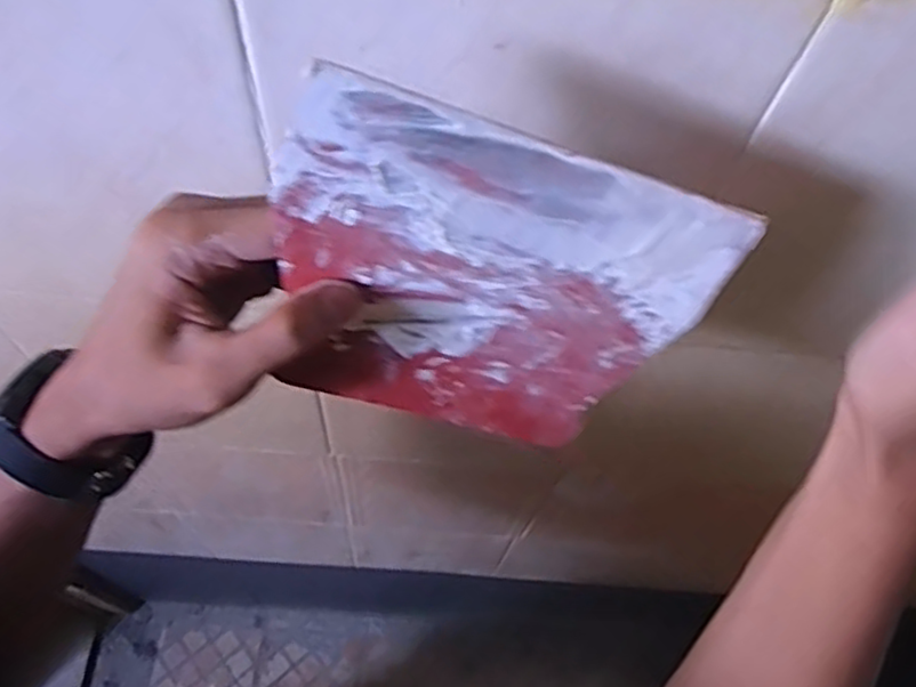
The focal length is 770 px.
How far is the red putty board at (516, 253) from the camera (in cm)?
29.9
